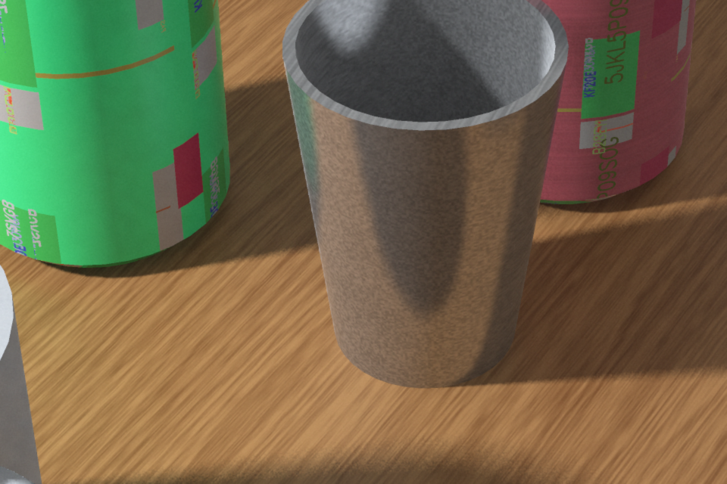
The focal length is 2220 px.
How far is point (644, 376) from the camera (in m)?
0.549
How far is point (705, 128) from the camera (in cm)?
62.6
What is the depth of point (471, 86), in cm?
54.5
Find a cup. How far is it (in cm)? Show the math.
Location: (425, 187)
Edge pixels: (308, 194), (541, 194)
Size in the image = 541 - 308 = 233 px
Actual size ≈ 5.5 cm
Depth = focal length · actual size / size in the image = 2220 · 5.5 / 233 = 52.4 cm
